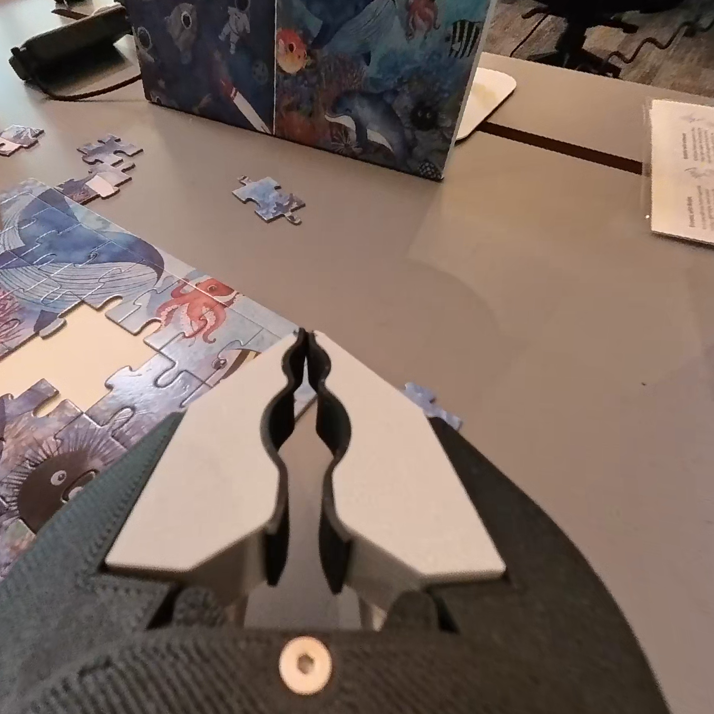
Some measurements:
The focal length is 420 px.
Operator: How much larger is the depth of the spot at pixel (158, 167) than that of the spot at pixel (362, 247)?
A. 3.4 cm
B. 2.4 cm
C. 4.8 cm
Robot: C
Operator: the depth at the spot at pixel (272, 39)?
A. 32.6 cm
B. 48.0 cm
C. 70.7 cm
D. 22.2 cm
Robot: A
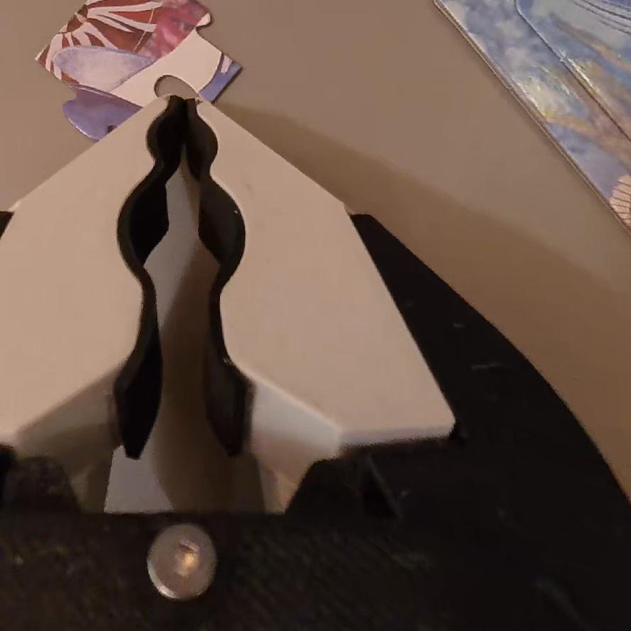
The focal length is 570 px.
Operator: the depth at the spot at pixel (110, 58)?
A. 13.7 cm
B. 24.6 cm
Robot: A
